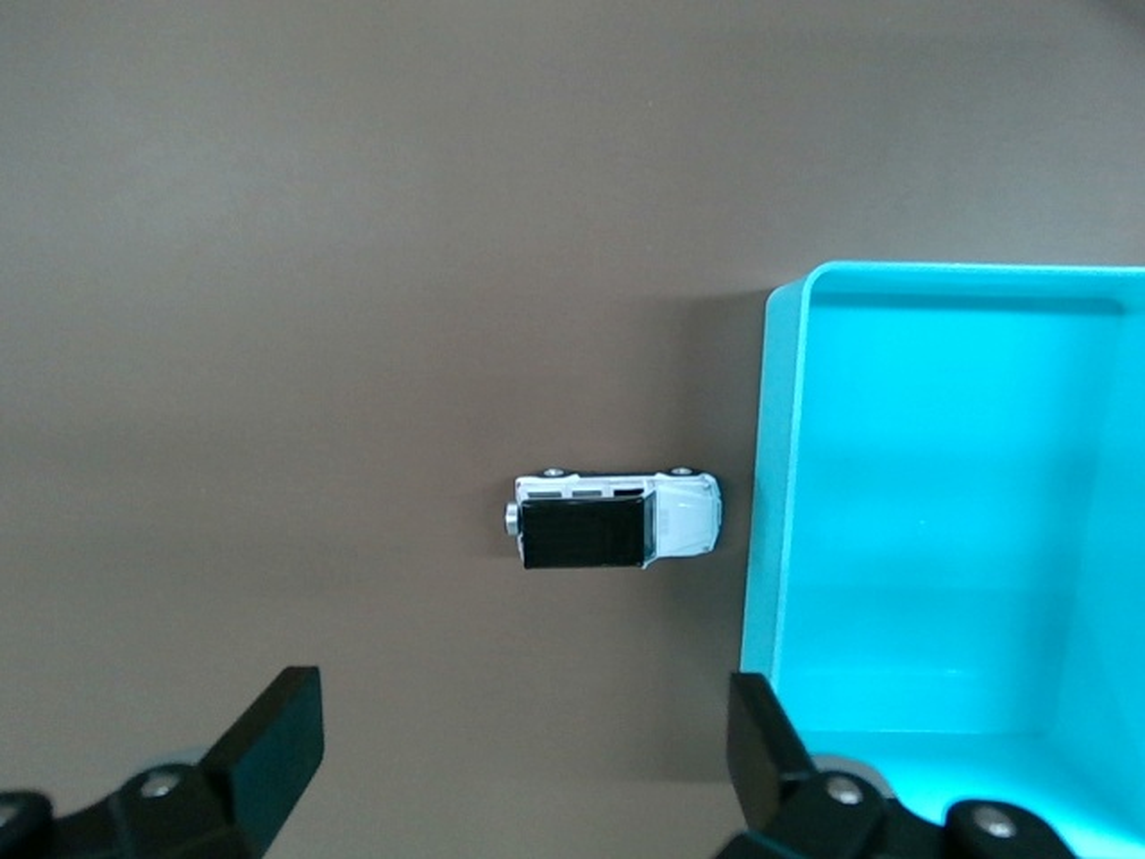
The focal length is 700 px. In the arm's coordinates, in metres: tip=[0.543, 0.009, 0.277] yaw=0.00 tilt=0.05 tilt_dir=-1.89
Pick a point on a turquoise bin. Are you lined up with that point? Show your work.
Turquoise bin: at (943, 609)
Where the gripper would land: (562, 454)
Offset right in the image ≈ 0.252 m
Offset up in the image ≈ -0.109 m
Image right, in the arm's axes = (cos(yaw), sin(yaw)) = (cos(0.00), sin(0.00)) = (1.000, 0.000)
Image up, in the arm's axes = (-sin(yaw), cos(yaw)) = (0.000, 1.000)
Move = offset right * image right + offset up * image up = 0.252 * (1.000, 0.000) + (-0.109) * (0.000, 1.000) = (0.252, -0.109) m
New position = tip + move = (0.543, 0.009) + (0.252, -0.109) = (0.795, -0.100) m
Distance to move = sqrt(0.252^2 + (-0.109)^2) = 0.275 m
Lined up (within 0.02 m)? 0.275 >= 0.02, so no
